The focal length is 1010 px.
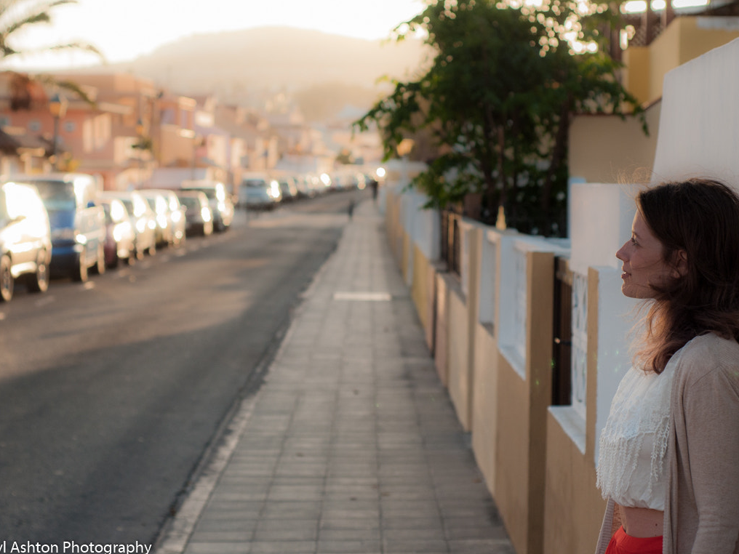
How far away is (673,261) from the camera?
2.20 meters

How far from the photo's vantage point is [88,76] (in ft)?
232

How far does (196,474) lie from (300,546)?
69.7 inches

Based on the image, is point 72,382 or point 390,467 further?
point 72,382

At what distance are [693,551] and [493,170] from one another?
1017 centimetres

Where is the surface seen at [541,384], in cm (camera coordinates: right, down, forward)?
(86, 54, 505)

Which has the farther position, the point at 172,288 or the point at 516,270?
the point at 172,288

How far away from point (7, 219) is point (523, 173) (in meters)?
9.63

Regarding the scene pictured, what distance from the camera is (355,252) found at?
30381 mm

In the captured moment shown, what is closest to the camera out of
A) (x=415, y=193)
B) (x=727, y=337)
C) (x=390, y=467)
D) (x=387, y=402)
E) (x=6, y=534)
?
(x=727, y=337)

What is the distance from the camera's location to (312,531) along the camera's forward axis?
5.75 meters

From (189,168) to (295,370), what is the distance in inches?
2536

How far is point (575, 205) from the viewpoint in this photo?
421 cm

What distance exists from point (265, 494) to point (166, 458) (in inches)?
51.3

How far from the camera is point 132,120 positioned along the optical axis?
6837cm

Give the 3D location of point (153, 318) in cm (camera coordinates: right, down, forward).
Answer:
(-323, 62, 1517)

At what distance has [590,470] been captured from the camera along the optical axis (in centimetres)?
371

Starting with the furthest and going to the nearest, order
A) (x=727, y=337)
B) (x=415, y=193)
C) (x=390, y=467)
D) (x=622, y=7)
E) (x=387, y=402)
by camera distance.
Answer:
1. (x=415, y=193)
2. (x=622, y=7)
3. (x=387, y=402)
4. (x=390, y=467)
5. (x=727, y=337)

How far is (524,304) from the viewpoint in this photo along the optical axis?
5.85m

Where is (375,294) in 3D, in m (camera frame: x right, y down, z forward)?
(0.12, 0.34, 19.30)

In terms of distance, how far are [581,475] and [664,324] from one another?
1849 millimetres

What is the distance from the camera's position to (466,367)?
27.2ft
